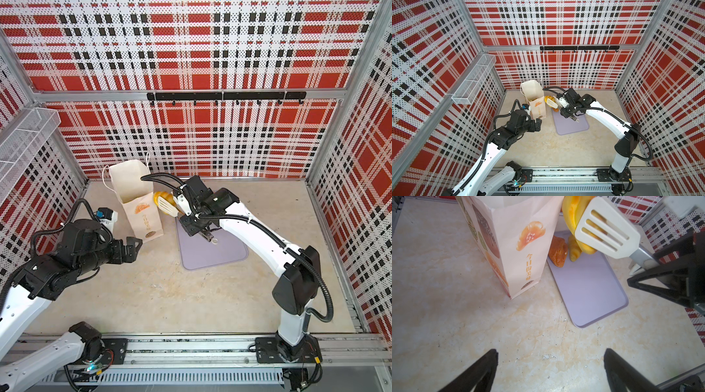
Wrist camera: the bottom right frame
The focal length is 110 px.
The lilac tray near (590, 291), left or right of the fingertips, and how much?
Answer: Right by 155 millimetres
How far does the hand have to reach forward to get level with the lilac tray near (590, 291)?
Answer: About 320 millimetres
